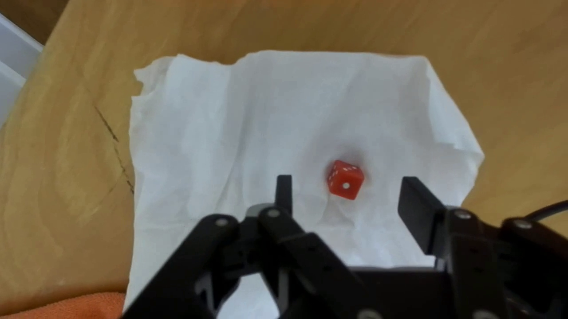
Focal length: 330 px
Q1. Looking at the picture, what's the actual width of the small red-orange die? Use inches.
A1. 0.7 inches

